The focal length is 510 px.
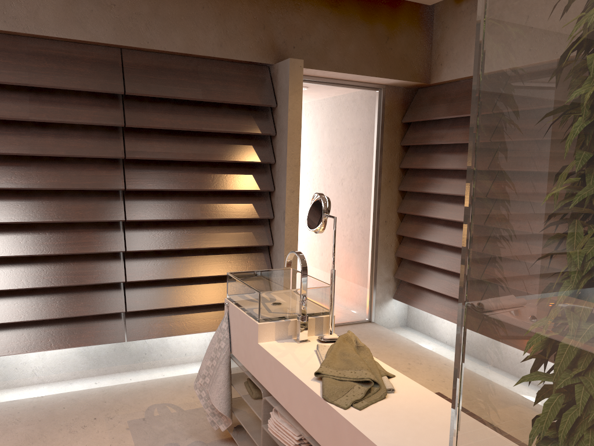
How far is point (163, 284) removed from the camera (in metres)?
3.34

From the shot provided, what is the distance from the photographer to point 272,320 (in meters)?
2.07

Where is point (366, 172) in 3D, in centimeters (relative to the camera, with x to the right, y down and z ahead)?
(57, -42, 426)

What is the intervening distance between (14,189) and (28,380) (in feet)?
3.84

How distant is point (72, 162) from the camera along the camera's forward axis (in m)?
3.03

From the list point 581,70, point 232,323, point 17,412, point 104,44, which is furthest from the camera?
point 104,44

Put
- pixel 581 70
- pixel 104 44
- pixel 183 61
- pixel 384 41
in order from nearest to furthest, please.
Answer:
1. pixel 581 70
2. pixel 104 44
3. pixel 183 61
4. pixel 384 41

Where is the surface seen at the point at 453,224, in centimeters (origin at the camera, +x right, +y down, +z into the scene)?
(119, 1, 391)

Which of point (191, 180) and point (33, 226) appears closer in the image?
point (33, 226)

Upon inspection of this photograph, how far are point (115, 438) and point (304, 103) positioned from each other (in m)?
2.62

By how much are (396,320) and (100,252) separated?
8.54ft

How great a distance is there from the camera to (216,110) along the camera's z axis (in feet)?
11.1

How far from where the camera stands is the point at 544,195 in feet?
2.80

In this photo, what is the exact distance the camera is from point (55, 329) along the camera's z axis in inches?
121

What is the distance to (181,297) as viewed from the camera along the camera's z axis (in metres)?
3.36

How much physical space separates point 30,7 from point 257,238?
1.91 metres

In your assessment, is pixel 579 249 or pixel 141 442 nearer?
pixel 579 249

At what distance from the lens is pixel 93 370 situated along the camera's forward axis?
10.9 feet

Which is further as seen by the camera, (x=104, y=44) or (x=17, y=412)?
(x=104, y=44)

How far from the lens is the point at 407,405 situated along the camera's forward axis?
5.05ft

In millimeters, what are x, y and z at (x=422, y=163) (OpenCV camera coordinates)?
(1002, -477, 4123)

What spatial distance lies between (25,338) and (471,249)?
2826 mm

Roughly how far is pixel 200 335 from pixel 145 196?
1.06 m
